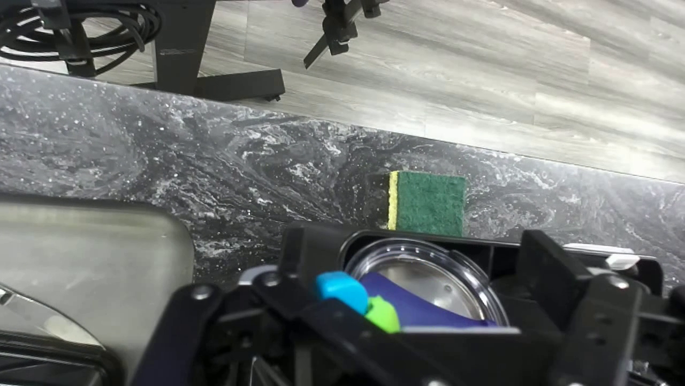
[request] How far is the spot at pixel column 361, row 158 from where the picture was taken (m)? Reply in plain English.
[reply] The distance between the lens and the spot at pixel column 361, row 158 is 0.365 m.
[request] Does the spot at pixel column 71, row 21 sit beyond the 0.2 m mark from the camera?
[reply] Yes.
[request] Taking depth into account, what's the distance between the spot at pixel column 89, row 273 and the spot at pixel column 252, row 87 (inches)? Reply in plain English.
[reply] The direct distance between the spot at pixel column 89, row 273 and the spot at pixel column 252, row 87 works out to 32.2 in.
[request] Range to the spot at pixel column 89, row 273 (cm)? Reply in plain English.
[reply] In camera coordinates, the spot at pixel column 89, row 273 has a depth of 39.6 cm.
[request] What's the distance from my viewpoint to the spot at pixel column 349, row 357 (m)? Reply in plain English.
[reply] From the viewpoint of this photo, the spot at pixel column 349, row 357 is 0.080 m away.
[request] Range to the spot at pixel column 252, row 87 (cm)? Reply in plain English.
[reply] Looking through the camera, the spot at pixel column 252, row 87 is about 111.8 cm away.
